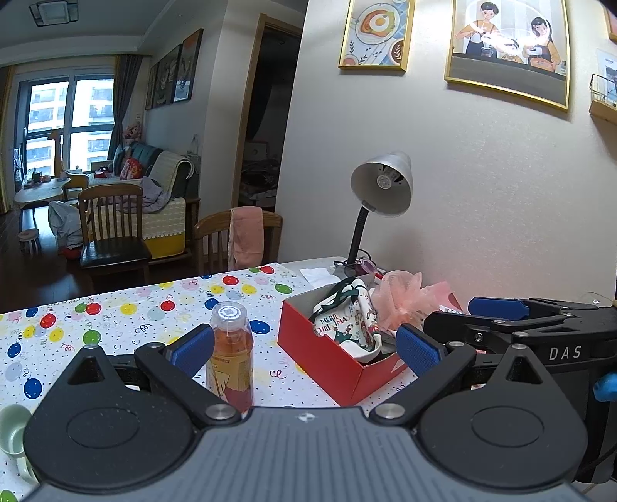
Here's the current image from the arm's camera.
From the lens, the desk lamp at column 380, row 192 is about 63 centimeters away.
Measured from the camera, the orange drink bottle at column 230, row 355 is 34 centimeters away.
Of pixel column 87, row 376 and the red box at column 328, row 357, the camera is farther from the red box at column 328, row 357.
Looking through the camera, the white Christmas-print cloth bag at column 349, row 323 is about 53 centimeters away.
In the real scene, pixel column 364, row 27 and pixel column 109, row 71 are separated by 441 centimeters, point to point.
